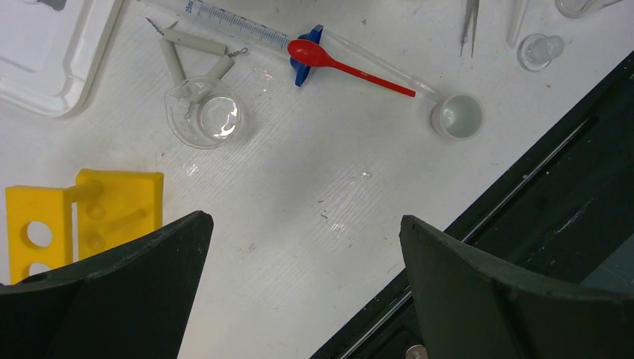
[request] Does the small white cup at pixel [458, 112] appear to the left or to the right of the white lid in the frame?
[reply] right
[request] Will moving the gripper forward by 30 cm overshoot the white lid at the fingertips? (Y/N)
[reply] Y.
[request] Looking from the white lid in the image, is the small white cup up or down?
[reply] down
